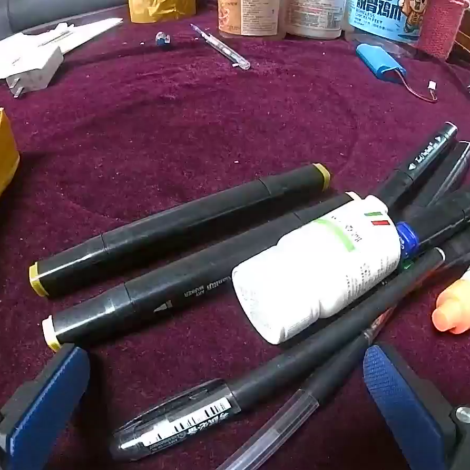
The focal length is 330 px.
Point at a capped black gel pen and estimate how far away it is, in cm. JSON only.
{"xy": [179, 423], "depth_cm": 8.8}
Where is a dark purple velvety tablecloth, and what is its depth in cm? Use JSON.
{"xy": [189, 117], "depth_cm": 20.3}
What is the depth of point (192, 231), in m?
0.13
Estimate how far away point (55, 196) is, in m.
0.16
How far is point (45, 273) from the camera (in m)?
0.12
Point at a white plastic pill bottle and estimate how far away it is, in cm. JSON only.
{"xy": [316, 270], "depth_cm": 9.9}
